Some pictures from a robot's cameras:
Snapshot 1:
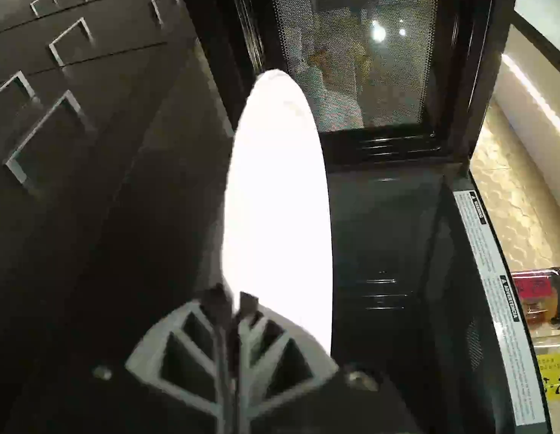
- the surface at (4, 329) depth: 0.157 meters
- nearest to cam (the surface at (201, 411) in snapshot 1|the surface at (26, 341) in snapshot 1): the surface at (201, 411) in snapshot 1
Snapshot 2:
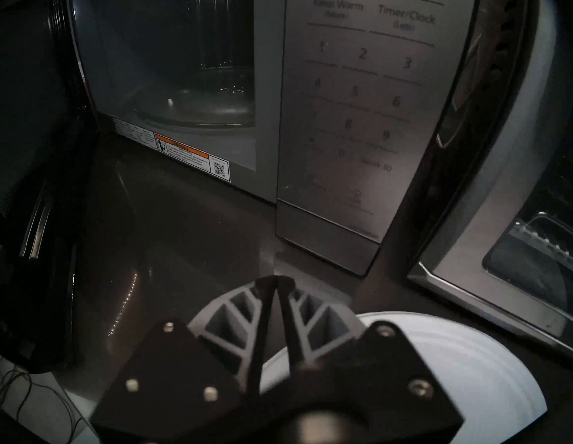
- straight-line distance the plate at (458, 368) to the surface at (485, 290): 0.061 meters
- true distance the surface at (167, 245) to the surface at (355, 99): 0.202 meters
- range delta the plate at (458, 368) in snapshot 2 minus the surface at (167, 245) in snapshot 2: -0.073 meters
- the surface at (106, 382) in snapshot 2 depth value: 0.134 meters
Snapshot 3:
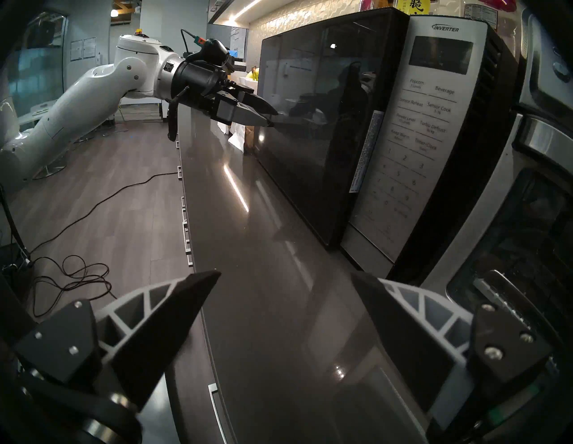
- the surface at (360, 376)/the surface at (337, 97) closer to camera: the surface at (360, 376)
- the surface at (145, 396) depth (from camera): 0.061 meters
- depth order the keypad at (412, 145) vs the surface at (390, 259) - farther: the surface at (390, 259)
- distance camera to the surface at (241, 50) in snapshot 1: 0.352 meters
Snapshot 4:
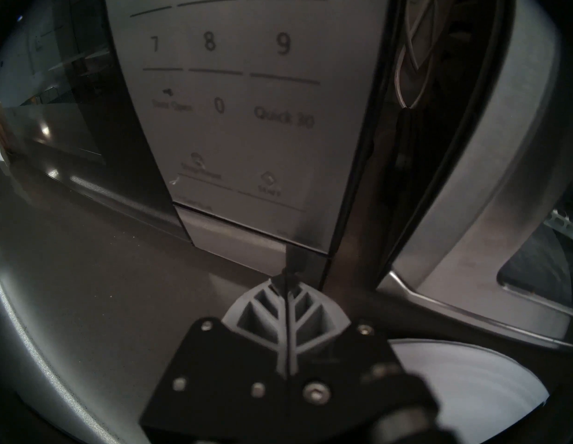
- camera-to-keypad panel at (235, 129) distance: 0.068 meters
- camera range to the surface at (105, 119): 0.091 meters
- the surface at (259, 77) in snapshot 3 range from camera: 0.510 meters
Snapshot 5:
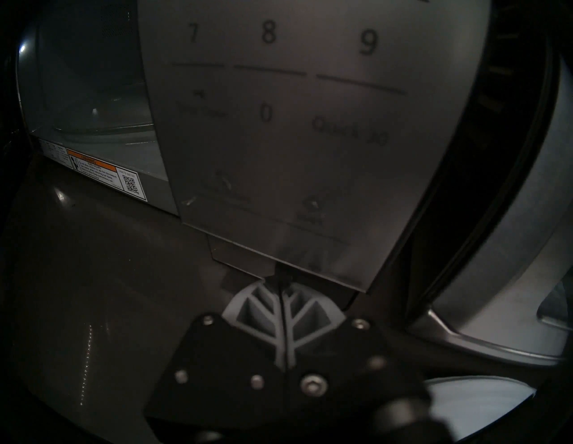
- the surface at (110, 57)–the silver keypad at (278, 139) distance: 0.501 meters
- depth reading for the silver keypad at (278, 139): 0.055 meters
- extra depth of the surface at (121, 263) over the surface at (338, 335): 0.076 meters
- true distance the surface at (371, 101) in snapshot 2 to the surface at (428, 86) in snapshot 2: 0.027 meters
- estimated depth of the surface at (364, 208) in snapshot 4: 0.193 meters
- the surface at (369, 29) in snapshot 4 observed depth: 0.038 meters
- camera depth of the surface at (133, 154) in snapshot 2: 0.335 meters
